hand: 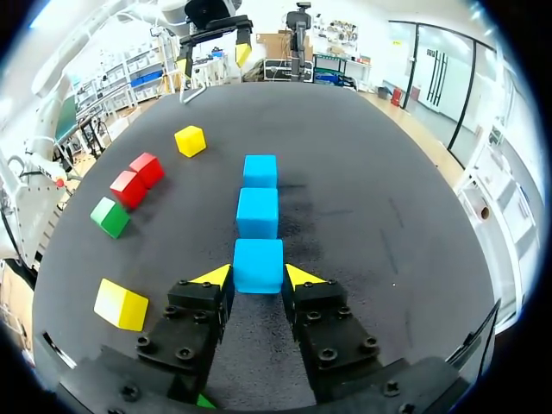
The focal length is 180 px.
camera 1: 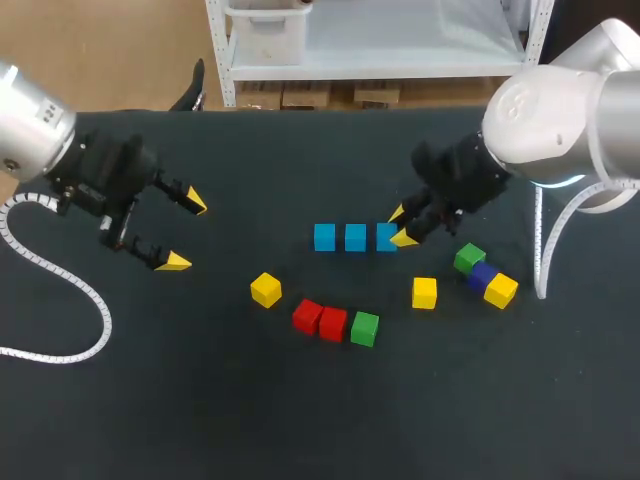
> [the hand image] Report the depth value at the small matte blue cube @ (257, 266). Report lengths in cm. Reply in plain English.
Along the camera's viewing axis, the small matte blue cube @ (257, 266) is 10.4 centimeters out.
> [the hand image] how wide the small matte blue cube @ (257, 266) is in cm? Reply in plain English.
For the small matte blue cube @ (257, 266), the width is 3.1 centimeters.
